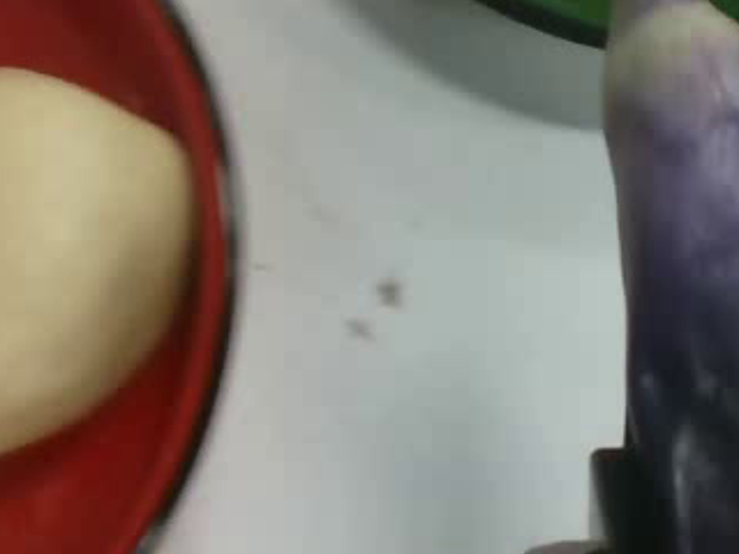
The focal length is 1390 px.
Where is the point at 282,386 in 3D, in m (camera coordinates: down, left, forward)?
(0.027, 0.021, 0.349)

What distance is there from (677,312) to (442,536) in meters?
0.189

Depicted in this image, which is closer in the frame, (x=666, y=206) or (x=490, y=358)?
(x=666, y=206)

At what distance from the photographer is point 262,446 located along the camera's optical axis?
0.348 m

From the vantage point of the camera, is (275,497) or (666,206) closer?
(666,206)

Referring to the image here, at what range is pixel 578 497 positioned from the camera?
33.1 cm

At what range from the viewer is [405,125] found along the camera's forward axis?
1.155 feet

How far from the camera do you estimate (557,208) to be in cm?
34.2

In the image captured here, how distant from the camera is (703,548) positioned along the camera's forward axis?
15.3cm

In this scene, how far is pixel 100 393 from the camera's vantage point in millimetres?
321

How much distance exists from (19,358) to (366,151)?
4.05 inches

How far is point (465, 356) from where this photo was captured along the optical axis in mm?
341

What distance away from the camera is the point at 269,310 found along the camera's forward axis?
352mm

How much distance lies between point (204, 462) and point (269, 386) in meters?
0.024

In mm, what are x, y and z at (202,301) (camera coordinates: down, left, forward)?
(5, 37, 315)

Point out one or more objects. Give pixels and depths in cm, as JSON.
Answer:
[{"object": "purple eggplant", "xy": [723, 292], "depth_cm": 15.7}, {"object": "pale yellow potato-like fruit", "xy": [1, 266], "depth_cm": 29.4}]

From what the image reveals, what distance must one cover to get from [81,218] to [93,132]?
0.062 feet
